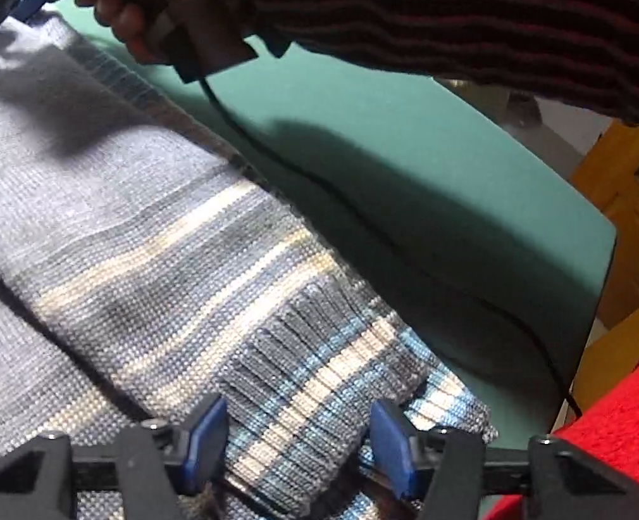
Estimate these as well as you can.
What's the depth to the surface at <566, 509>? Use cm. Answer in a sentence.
The depth of the surface at <566, 509> is 6 cm.

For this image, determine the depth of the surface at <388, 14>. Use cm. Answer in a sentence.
Measured from the camera, the surface at <388, 14> is 18 cm away.

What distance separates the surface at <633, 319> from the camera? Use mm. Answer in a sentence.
Relative to the camera, the surface at <633, 319> sits at a depth of 1186 mm.

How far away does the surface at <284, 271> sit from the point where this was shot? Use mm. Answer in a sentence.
From the viewpoint of this photo, the surface at <284, 271> is 182 mm away.

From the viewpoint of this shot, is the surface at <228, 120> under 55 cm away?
Yep

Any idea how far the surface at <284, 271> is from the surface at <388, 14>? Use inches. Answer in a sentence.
Measured point to point, the surface at <284, 271> and the surface at <388, 14> are 5 in apart.

